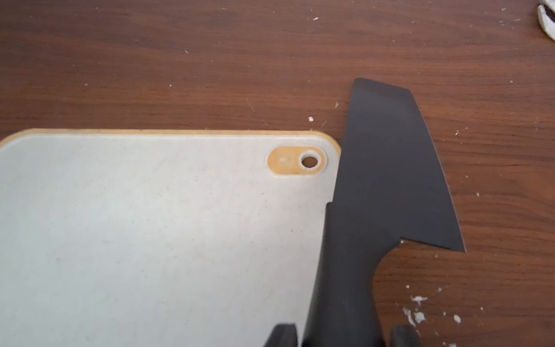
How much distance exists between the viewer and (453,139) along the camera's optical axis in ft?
0.798

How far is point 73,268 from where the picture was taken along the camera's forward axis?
0.710ft

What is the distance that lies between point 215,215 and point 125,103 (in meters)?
0.141

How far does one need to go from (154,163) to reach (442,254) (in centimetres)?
22.5

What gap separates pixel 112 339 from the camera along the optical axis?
19.3 cm

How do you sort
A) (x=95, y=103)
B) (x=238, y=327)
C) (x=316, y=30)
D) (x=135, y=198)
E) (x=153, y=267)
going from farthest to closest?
1. (x=316, y=30)
2. (x=95, y=103)
3. (x=135, y=198)
4. (x=153, y=267)
5. (x=238, y=327)

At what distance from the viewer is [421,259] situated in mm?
198

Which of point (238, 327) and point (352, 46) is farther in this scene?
point (352, 46)

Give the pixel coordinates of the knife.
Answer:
[383,170]

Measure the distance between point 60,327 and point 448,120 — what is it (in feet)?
1.024

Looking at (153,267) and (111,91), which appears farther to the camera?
(111,91)

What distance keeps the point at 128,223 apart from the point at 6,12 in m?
0.305

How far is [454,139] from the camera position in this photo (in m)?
0.243

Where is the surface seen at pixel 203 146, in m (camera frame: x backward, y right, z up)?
(-0.257, -0.057, 0.021)

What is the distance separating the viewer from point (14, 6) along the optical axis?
14.87 inches

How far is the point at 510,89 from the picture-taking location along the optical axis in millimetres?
268

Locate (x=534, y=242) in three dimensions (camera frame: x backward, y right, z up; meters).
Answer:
(-0.194, 0.189, -0.048)

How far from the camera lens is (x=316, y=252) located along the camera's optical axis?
0.676 feet
